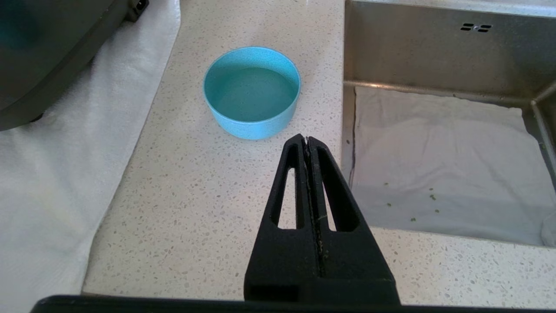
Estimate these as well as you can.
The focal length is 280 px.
Would the blue bowl make it through a 10 in-wide passage? Reply YES or NO. YES
how far away is the white cloth at (x=66, y=152) from the camera in this shot
(Unit: inches) Just the number. 13.0
